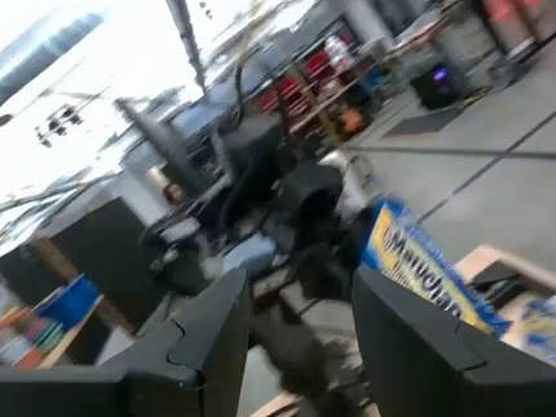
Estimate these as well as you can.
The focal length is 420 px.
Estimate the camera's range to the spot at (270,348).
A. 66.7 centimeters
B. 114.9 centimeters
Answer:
A. 66.7 centimeters
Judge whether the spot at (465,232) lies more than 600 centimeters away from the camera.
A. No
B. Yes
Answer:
A. No
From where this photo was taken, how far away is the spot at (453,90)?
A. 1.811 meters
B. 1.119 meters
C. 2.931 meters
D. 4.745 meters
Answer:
D. 4.745 meters
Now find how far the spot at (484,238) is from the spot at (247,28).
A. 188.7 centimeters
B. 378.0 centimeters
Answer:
B. 378.0 centimeters
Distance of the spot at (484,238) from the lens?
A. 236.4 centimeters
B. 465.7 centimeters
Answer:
A. 236.4 centimeters
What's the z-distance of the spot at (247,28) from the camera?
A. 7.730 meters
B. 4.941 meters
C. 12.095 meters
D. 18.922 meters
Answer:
B. 4.941 meters
